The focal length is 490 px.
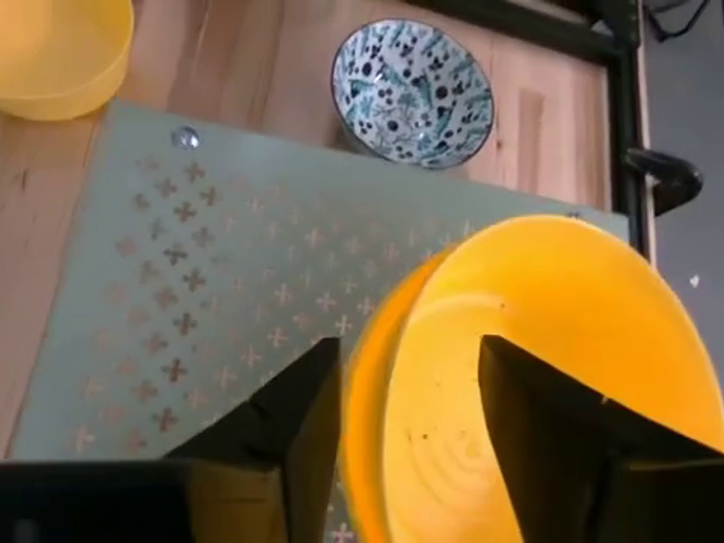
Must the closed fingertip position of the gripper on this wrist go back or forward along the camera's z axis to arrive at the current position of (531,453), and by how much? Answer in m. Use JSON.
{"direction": "back", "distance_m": 0.032}

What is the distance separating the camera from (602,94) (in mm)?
460

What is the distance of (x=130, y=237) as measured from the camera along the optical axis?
17.0 cm

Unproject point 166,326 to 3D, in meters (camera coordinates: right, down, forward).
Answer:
(-0.066, 0.019, 0.166)

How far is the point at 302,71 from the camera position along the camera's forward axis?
1.265ft

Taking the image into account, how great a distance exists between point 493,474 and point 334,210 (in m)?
0.11

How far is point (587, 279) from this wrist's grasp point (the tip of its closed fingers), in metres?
0.08

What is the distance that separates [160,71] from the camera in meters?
0.36

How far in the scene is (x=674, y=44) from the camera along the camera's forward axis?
1891 millimetres

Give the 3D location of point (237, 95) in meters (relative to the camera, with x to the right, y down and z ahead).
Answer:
(-0.093, -0.132, 0.366)

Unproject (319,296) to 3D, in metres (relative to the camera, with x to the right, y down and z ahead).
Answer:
(-0.016, 0.009, 0.183)

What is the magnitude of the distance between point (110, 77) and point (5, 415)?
0.21 m

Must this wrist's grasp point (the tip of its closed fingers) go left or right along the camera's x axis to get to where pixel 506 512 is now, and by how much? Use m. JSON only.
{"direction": "right", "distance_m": 0.035}

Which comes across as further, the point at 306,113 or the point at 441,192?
the point at 306,113

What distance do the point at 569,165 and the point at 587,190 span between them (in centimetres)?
2.8

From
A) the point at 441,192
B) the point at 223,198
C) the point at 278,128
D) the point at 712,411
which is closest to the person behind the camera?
the point at 712,411

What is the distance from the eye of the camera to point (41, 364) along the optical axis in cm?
15.4

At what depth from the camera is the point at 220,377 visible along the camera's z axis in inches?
6.56

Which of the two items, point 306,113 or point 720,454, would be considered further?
point 306,113

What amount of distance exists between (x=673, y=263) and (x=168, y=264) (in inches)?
71.81

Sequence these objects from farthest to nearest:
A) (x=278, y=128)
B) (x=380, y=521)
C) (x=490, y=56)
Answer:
(x=490, y=56) → (x=278, y=128) → (x=380, y=521)

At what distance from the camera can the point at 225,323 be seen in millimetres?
172

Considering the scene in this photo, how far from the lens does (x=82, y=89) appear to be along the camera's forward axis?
11.63 inches

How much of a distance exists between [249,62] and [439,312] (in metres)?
0.30

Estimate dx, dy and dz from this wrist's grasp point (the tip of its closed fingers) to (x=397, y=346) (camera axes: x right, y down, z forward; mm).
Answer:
(-3, 0, 14)

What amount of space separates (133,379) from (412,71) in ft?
1.04

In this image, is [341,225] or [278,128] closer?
[341,225]
